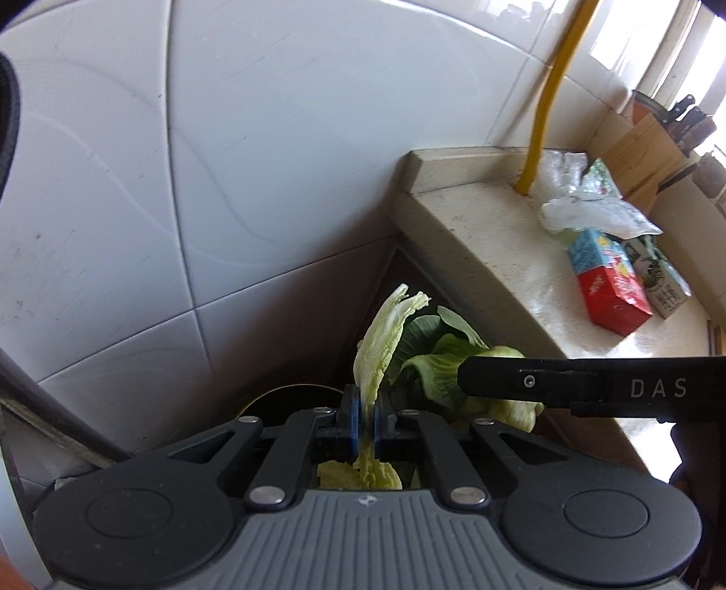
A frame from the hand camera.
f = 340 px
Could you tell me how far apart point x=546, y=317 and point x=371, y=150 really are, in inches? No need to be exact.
8

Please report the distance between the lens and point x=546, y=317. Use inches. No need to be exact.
10

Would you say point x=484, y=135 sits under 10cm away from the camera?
no

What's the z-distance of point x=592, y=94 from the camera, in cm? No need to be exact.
41

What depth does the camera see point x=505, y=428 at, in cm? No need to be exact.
8

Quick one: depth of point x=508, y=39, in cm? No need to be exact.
24

